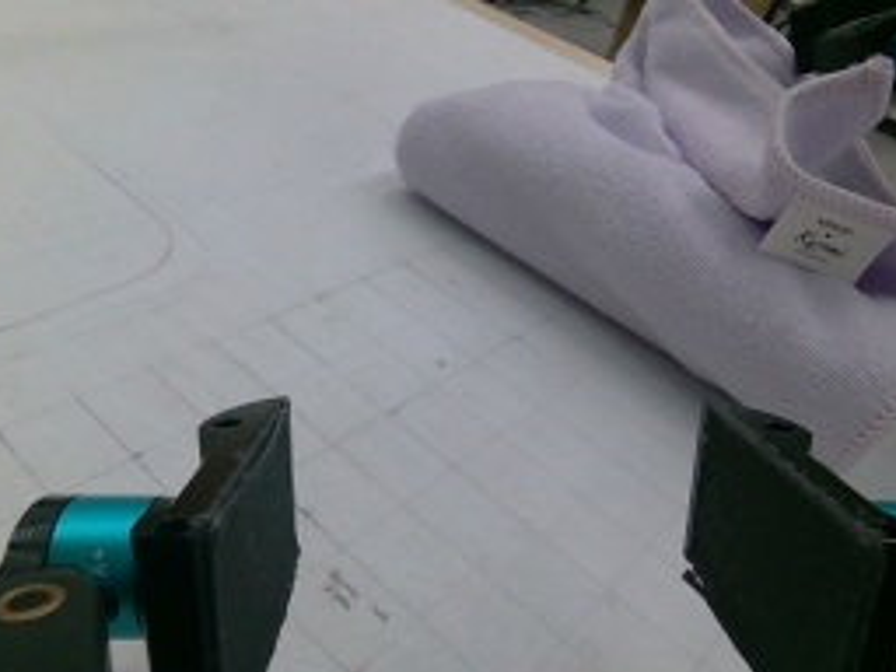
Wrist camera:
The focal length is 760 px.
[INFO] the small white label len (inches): 1.1
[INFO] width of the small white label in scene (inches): 0.6
